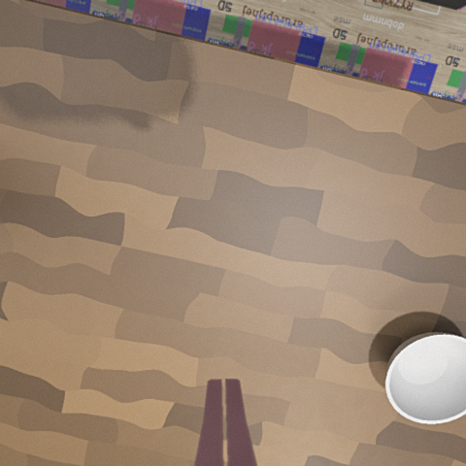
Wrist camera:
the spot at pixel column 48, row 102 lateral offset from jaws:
13.9 cm to the left.
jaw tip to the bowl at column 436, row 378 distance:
34.9 cm.
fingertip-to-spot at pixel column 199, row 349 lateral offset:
1.9 cm to the left.
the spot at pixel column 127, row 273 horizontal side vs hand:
Left.
